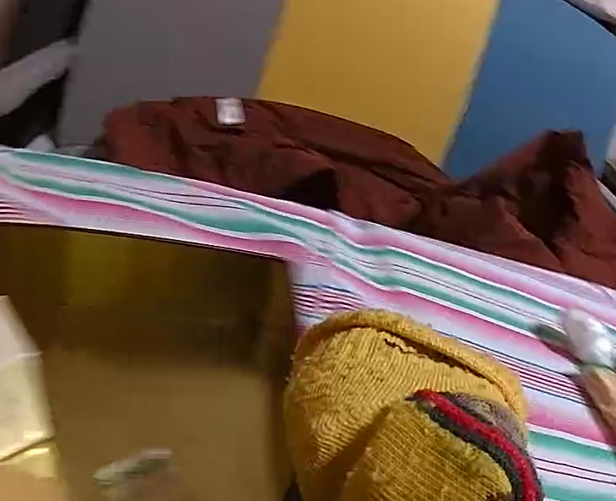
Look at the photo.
- lens-to-pixel column 32, row 31 distance: 36.1 inches
- Euclidean pixel column 94, row 178–pixel column 177, row 282: 7.8 inches
- closer one (pixel column 177, row 282, pixel column 218, row 86): Pixel column 177, row 282
